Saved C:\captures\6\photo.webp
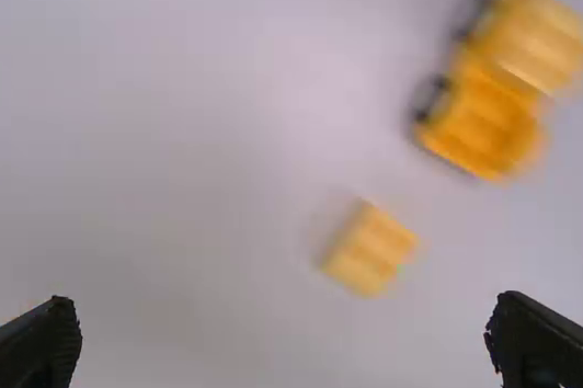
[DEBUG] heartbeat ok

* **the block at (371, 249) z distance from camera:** 22.9cm.
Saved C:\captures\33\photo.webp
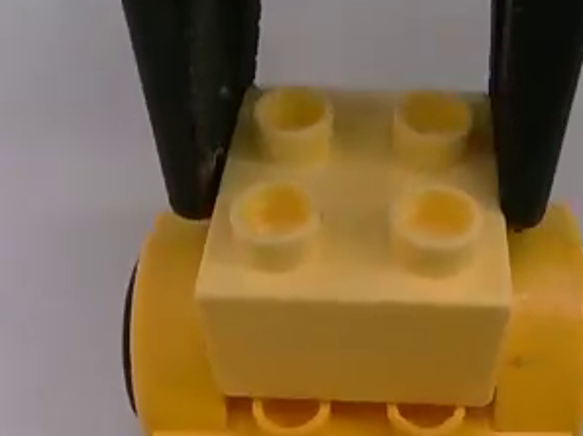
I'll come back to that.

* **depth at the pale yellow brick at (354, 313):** 7.8cm.
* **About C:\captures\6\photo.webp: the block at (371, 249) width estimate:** 4.1cm.
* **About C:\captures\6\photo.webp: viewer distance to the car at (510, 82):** 21.6cm.
